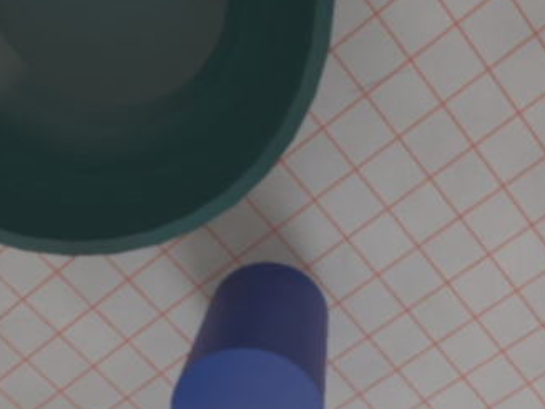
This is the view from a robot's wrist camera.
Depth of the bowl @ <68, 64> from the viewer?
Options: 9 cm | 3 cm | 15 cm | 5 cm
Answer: 15 cm
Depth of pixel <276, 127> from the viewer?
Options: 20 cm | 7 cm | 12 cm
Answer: 12 cm
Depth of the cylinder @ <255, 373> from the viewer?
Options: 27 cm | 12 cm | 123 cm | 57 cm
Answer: 12 cm
